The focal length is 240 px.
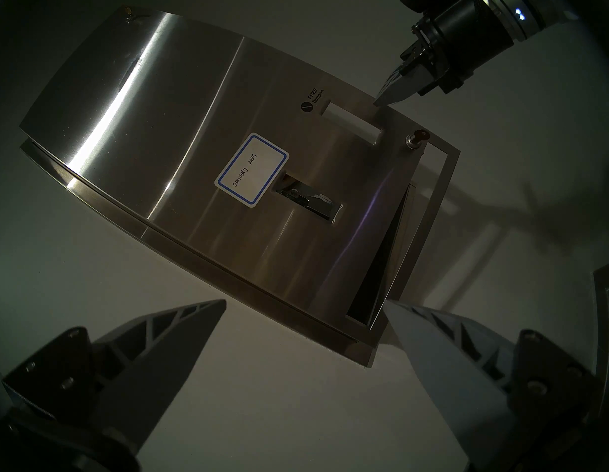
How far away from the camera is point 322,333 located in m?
0.293

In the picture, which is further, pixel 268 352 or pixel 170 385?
pixel 268 352

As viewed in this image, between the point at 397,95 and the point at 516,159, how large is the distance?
528 millimetres

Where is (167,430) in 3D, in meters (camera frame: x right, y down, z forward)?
(-0.156, 0.221, 0.228)

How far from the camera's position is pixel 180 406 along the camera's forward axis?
0.244 m

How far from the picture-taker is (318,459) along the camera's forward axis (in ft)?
0.831

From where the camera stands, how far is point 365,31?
51.2cm

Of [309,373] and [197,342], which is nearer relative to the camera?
[197,342]

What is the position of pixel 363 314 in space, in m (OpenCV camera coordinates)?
(0.076, 0.100, 0.303)

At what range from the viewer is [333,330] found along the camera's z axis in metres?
0.300

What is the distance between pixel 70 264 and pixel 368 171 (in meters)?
0.378

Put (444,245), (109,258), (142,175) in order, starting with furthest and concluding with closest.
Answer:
(444,245), (142,175), (109,258)

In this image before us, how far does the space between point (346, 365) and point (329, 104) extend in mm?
350

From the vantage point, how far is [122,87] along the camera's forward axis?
301mm

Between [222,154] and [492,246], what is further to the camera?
[492,246]

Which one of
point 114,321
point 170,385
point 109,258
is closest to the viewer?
point 170,385

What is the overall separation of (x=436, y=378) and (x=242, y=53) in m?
0.410

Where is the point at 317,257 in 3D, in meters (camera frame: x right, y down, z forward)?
(0.017, 0.026, 0.299)

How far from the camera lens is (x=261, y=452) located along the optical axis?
24.3 centimetres

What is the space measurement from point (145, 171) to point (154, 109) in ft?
0.299

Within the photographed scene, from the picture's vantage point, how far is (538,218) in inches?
22.95

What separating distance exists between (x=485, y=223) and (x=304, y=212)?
18.73 inches

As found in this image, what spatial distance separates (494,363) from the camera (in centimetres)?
6.1
